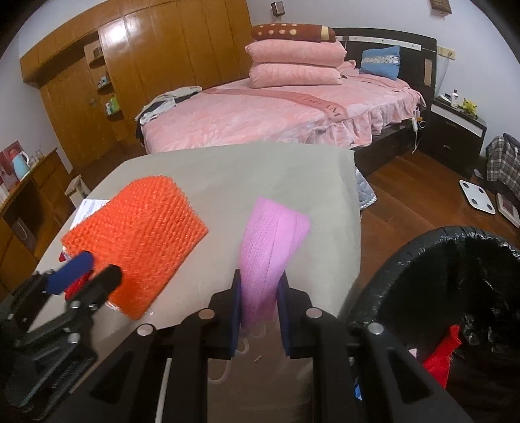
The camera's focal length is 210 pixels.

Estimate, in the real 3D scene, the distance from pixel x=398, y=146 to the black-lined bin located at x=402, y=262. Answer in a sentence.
They're about 1.34 metres apart.
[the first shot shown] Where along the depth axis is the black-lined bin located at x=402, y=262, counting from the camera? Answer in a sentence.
It's roughly 0.14 metres from the lens.
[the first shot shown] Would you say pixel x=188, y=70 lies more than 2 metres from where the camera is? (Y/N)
Y
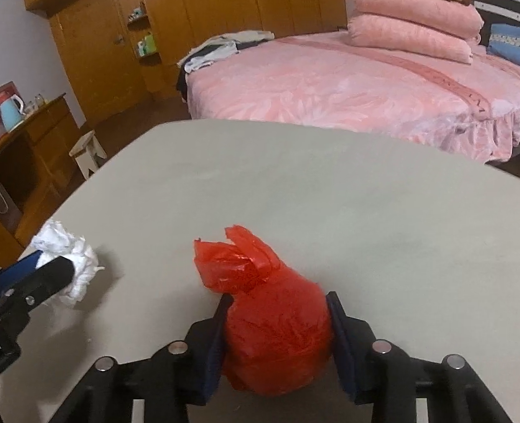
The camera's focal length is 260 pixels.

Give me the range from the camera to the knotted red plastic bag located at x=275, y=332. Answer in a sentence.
The knotted red plastic bag located at x=275, y=332 sits about 0.08 metres away.
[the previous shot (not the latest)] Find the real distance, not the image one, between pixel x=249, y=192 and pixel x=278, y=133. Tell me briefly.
0.42 metres or so.
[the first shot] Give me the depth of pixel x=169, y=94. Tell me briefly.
Approximately 1.47 metres.
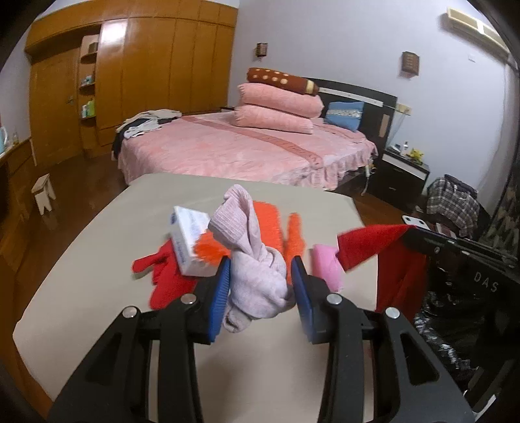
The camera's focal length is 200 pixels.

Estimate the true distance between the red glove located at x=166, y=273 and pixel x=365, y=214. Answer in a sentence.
It's about 1.51 metres.
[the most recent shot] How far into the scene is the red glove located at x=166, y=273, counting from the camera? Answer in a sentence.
The depth is 0.22 metres.
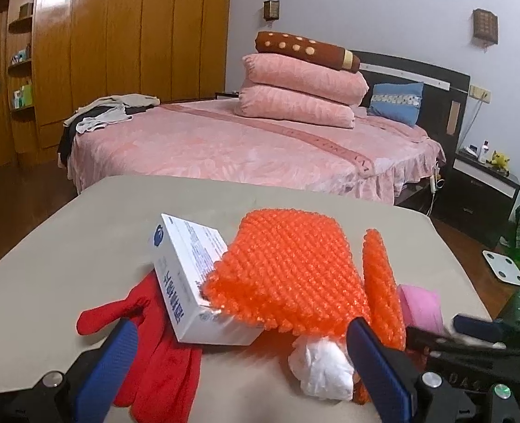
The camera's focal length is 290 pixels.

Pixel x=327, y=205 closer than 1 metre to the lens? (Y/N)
Y
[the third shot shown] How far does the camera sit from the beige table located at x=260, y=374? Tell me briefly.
Approximately 0.15 metres.
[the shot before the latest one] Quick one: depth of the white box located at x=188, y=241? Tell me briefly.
Roughly 0.22 metres.
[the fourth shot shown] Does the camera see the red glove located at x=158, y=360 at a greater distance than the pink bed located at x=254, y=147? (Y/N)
N
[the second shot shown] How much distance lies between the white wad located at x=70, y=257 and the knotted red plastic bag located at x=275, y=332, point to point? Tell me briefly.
About 0.14 metres, straight-line.
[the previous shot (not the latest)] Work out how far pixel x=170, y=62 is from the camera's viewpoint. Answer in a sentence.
It's 2.14 metres away.
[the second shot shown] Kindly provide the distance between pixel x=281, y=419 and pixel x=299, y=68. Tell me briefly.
0.80 metres
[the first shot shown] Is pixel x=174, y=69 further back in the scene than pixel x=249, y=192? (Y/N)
Y
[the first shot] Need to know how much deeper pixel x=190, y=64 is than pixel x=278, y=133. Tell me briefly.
1.74 metres, approximately.
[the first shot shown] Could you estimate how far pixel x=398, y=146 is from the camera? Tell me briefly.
Estimated at 1.09 metres.
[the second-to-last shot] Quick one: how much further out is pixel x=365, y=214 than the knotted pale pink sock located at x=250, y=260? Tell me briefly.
by 1.31 metres
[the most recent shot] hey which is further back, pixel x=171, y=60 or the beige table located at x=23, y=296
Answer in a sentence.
Pixel x=171, y=60 is the farther one.
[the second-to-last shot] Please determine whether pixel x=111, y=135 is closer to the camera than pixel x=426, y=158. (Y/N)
N
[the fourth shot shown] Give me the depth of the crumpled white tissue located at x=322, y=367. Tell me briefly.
Roughly 0.14 metres.
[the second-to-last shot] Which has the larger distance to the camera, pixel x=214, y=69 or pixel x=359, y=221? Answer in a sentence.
The more distant is pixel x=214, y=69.
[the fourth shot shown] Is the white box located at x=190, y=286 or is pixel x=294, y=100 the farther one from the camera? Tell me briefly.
Looks like pixel x=294, y=100.
